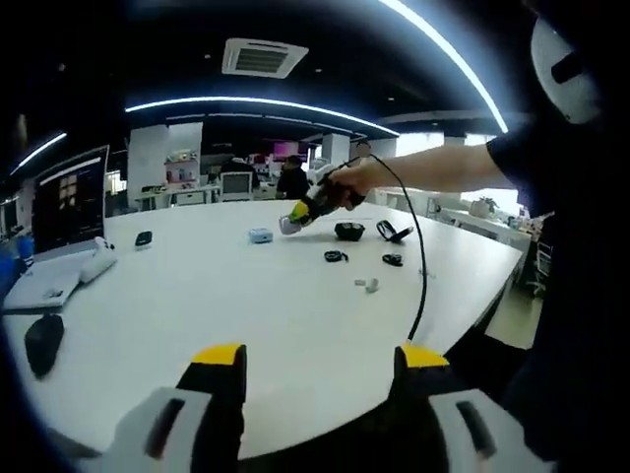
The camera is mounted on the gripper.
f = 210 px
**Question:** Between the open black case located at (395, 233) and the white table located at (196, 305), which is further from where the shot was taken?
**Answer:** the open black case

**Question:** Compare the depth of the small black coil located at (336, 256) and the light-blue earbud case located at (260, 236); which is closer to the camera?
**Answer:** the small black coil

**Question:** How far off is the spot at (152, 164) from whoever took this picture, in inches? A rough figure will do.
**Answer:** 130 in

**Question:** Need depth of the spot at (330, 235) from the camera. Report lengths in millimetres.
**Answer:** 533 mm

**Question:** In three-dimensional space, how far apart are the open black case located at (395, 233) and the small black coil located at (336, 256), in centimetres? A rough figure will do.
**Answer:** 27 cm

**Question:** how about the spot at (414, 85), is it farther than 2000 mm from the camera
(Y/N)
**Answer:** Y

